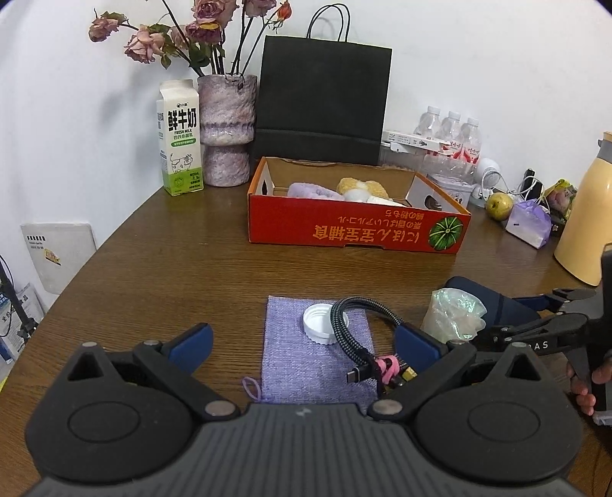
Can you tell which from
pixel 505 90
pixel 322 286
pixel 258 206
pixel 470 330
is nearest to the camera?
pixel 470 330

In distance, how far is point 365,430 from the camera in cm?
5.1

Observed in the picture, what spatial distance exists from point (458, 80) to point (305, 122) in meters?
0.436

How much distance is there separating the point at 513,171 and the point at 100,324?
1014 mm

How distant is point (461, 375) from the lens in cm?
7.7

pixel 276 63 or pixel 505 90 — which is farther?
pixel 505 90

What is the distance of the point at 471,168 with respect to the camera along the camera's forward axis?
0.625 m

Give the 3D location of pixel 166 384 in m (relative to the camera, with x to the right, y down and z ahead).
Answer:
(-0.038, 0.036, 0.067)

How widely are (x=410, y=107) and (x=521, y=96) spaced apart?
0.390 m

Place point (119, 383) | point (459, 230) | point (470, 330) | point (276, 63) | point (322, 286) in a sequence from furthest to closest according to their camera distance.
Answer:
point (276, 63) > point (459, 230) > point (322, 286) > point (470, 330) > point (119, 383)

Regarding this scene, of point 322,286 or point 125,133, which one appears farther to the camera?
point 125,133

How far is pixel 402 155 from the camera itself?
0.563 meters

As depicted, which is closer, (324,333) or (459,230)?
(324,333)

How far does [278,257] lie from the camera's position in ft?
1.193

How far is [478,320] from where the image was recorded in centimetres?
21.4

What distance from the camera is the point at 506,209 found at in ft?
1.766

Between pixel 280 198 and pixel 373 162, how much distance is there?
0.966 feet

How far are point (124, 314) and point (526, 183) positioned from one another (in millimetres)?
1021

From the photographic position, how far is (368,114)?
0.505m

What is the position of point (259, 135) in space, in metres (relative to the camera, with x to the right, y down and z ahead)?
(-0.090, -0.237, 0.526)

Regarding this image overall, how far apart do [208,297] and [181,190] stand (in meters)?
0.330

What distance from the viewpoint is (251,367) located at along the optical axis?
0.723 ft

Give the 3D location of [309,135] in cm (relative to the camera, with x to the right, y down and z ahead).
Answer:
(0.9, -23.5, 53.0)
